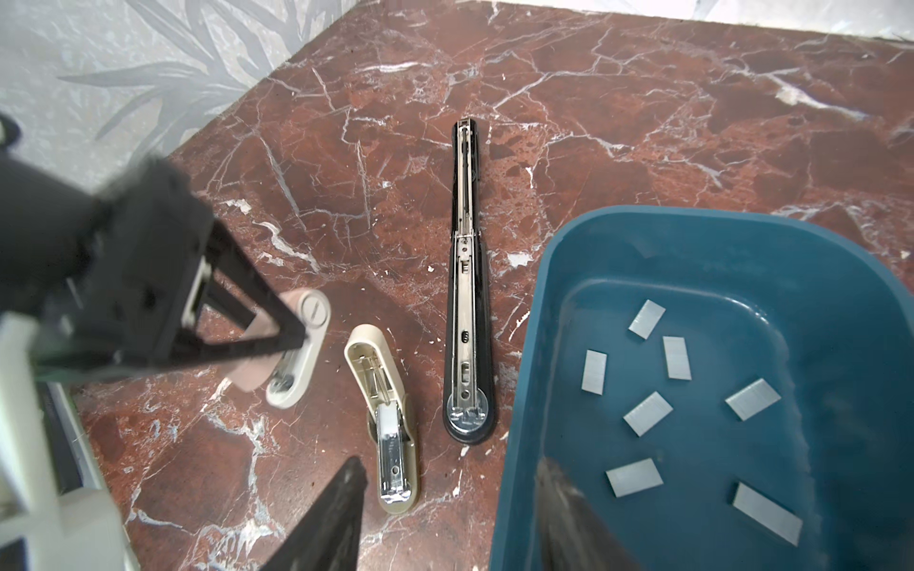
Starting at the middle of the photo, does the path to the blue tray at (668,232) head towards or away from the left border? away from
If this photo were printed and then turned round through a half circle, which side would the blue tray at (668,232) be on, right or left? left
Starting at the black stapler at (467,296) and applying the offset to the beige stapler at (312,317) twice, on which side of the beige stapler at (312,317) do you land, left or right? left
